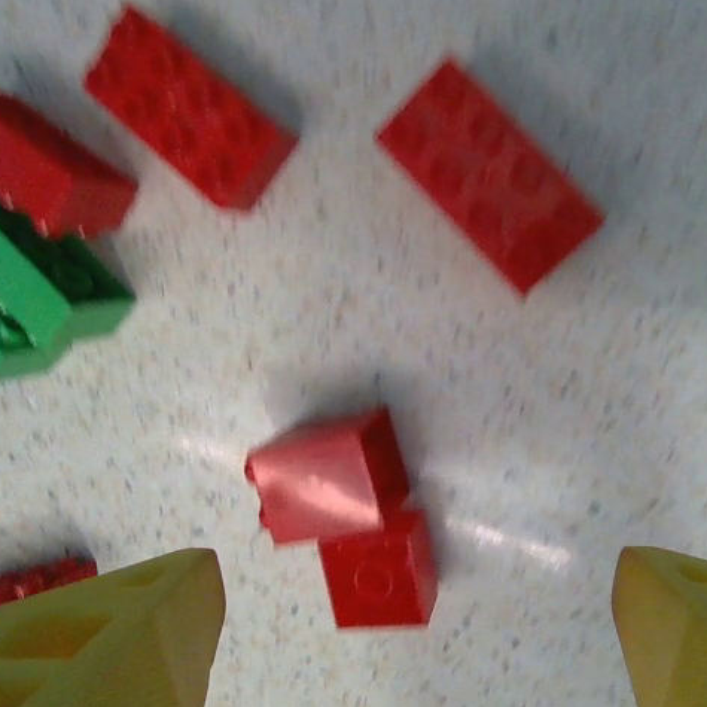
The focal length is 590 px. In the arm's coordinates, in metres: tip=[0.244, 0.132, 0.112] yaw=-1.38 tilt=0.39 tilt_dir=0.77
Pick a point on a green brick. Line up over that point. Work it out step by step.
Green brick: at (57, 289)
Spot straight below the gripper: (484, 426)
Gap right in the image ~ -0.134 m
Gap up in the image ~ 0.047 m
Image right, in the arm's axes = (cos(yaw), sin(yaw)) = (cos(-1.38), sin(-1.38)) = (0.190, -0.982)
Image up, in the arm's axes = (-sin(yaw), cos(yaw)) = (0.982, 0.190)
Move = gap right * image right + gap up * image up = -0.134 * (0.190, -0.982) + 0.047 * (0.982, 0.190) = (0.021, 0.141) m
Target = tip + move = (0.244, 0.132) + (0.021, 0.141) = (0.265, 0.273) m
Distance to move = sqrt(0.021**2 + 0.141**2) = 0.143 m
Already lined up (within 0.02 m)? 0.143 >= 0.02, so no
